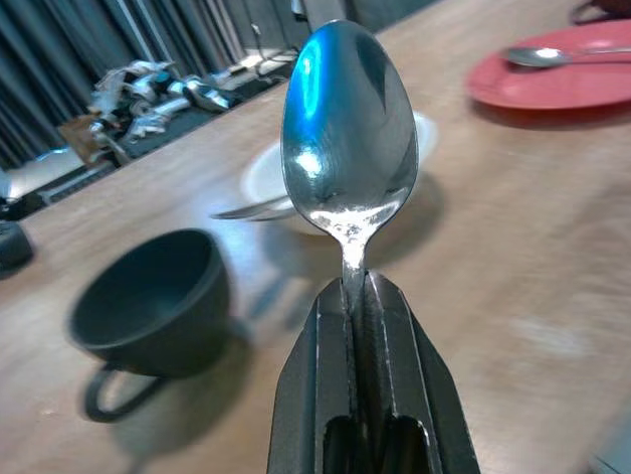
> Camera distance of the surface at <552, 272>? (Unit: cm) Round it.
22
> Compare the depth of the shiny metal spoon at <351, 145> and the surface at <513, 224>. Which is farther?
surface at <513, 224>
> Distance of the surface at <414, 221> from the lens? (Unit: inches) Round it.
11
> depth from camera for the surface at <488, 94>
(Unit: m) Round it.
0.39
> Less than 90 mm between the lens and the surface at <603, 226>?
no
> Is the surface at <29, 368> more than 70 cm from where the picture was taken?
no
